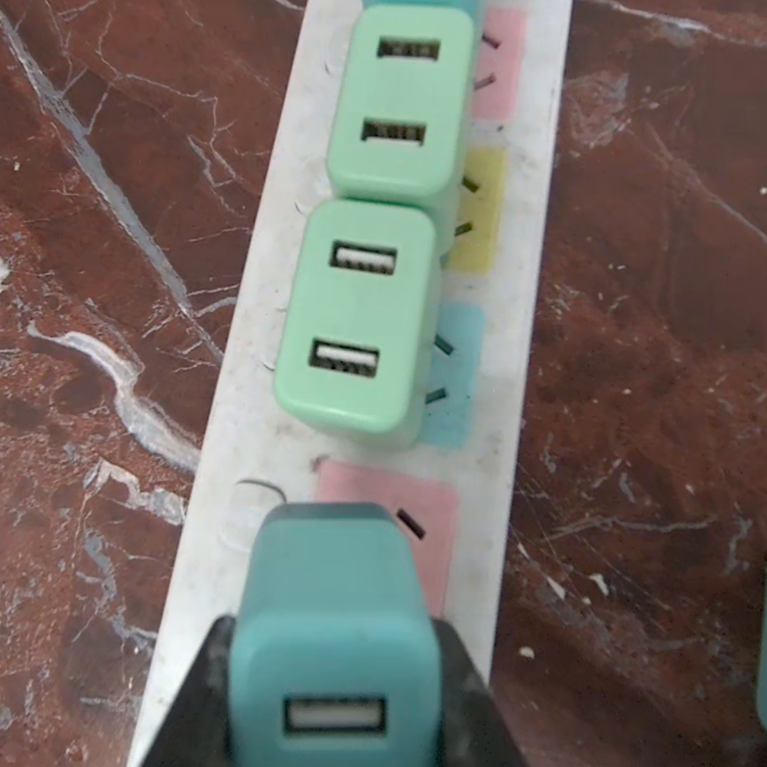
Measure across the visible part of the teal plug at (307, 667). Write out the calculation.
Actual size: about 2.5 cm
Endpoints: (229, 667), (441, 667)
Apparent size = 441 - 229 = 212 px
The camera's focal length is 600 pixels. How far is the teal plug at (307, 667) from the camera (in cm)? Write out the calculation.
Depth = focal length * actual size / apparent size = 600 * 2.5 / 212 = 7.1 cm
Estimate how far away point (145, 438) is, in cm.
19.1
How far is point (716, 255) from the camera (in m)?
0.174
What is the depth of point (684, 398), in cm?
16.6
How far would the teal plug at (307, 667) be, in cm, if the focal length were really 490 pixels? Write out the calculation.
Depth = focal length * actual size / apparent size = 490 * 2.5 / 212 = 5.8 cm
